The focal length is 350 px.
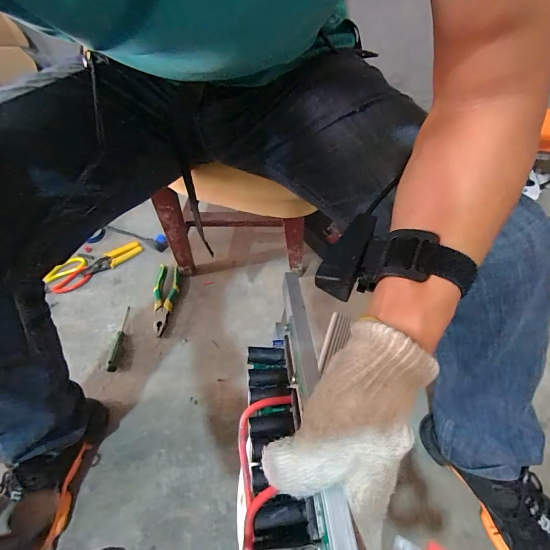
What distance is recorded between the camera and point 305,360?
0.873ft

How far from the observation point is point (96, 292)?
86.3 centimetres

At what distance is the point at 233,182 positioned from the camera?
1.894ft

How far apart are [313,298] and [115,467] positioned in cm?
51.0

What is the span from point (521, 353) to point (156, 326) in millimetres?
670

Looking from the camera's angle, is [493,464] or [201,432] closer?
[493,464]

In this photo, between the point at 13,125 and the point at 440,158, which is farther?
the point at 13,125

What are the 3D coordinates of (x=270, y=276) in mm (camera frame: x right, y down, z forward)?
(-11, 3, 860)

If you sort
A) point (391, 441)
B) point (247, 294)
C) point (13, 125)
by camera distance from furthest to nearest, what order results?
1. point (247, 294)
2. point (13, 125)
3. point (391, 441)

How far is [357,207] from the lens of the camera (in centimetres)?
35.6

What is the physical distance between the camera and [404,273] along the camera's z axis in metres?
0.234

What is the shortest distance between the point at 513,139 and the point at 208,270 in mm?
733

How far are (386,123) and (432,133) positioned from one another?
84 mm

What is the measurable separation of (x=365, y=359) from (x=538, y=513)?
49.1 centimetres

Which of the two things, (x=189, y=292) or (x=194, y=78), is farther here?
(x=189, y=292)

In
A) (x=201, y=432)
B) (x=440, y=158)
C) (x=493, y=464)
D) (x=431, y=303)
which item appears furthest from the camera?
(x=201, y=432)

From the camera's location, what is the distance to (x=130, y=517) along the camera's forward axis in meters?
0.577

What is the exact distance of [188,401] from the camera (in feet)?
2.235

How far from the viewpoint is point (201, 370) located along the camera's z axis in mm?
724

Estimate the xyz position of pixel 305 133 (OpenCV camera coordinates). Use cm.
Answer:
(3.5, -16.0, 39.6)

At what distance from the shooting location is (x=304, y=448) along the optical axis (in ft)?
0.626

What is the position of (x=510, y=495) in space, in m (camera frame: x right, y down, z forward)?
(0.322, 0.301, 0.478)

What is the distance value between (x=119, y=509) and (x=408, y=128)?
0.702 metres
